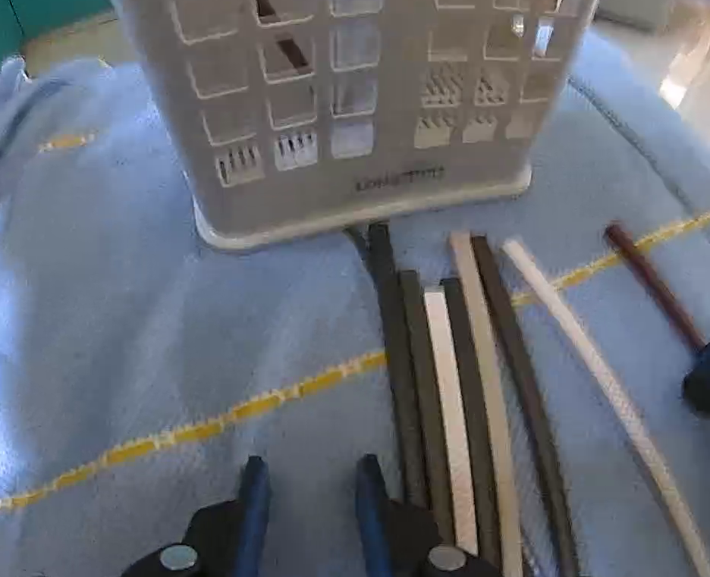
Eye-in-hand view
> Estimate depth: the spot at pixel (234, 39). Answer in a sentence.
The camera sees the spot at pixel (234, 39) at a depth of 96 mm.
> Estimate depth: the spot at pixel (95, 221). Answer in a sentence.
The camera sees the spot at pixel (95, 221) at a depth of 160 mm.
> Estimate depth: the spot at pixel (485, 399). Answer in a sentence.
The camera sees the spot at pixel (485, 399) at a depth of 129 mm.
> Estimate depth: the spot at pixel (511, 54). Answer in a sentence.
The camera sees the spot at pixel (511, 54) at a depth of 123 mm.
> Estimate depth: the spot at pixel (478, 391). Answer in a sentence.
The camera sees the spot at pixel (478, 391) at a depth of 131 mm.
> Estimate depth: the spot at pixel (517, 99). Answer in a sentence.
The camera sees the spot at pixel (517, 99) at a depth of 140 mm.
